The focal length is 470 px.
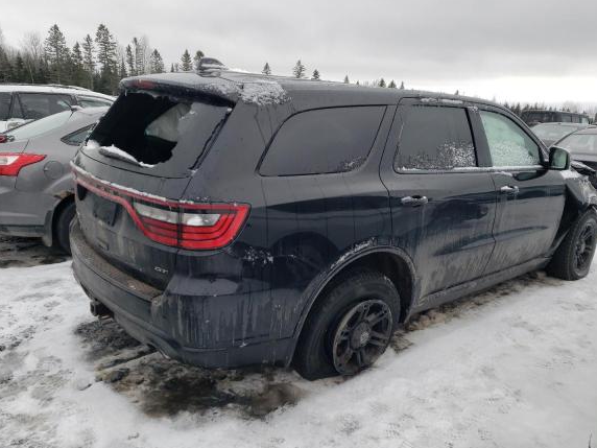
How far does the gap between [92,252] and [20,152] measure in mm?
2317

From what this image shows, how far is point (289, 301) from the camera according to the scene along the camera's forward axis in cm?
243

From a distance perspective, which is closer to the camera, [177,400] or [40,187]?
[177,400]

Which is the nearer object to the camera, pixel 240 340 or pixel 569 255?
pixel 240 340

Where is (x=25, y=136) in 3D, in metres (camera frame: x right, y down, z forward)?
(-2.71, -0.87, 4.72)

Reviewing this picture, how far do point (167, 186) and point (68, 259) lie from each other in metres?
3.30

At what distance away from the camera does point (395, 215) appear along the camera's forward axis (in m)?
2.82

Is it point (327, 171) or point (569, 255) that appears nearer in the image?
point (327, 171)

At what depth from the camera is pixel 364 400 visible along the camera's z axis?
9.08ft

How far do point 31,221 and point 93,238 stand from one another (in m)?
2.15

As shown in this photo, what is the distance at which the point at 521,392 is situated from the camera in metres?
2.92

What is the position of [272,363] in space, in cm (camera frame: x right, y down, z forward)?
(-14, 77, 257)

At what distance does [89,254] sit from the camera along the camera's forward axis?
2.84m

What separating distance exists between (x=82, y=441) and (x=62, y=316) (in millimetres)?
1478

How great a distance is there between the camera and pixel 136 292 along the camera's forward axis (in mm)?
2394

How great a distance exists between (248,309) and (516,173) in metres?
2.68

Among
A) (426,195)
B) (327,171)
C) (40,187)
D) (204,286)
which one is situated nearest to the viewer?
(204,286)

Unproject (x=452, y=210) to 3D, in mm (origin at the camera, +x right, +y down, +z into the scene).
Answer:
(1068, -94, 3210)

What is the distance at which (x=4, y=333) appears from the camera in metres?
3.33

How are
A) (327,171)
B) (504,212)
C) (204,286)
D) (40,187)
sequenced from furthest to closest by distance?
(40,187), (504,212), (327,171), (204,286)

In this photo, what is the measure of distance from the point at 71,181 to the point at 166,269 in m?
2.89

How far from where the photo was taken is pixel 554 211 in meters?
4.35

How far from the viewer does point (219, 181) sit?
215 centimetres
